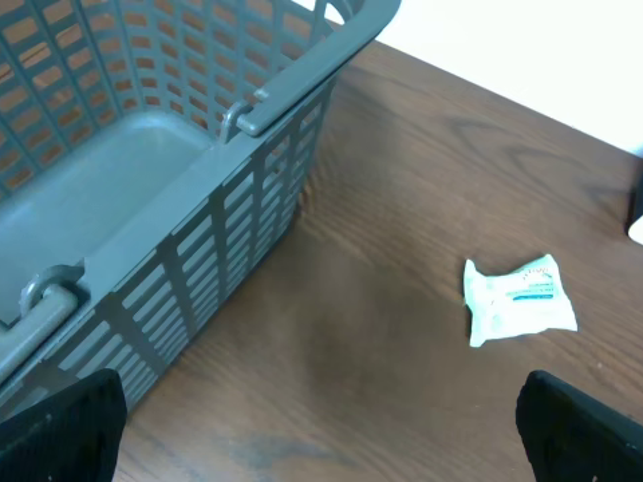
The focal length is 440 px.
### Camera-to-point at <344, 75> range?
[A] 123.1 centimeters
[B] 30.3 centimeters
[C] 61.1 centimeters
C

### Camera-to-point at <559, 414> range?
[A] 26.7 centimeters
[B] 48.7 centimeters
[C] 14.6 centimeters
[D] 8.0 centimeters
D

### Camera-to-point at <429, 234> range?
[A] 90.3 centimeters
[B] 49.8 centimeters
B

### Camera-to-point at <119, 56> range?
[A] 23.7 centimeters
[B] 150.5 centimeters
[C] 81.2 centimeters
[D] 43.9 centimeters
D

